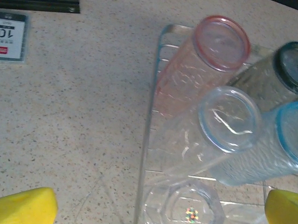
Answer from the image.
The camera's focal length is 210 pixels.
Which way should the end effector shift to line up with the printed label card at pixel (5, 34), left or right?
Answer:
From what I can see, left.
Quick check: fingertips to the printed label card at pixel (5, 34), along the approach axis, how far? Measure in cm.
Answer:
About 26.1 centimetres.
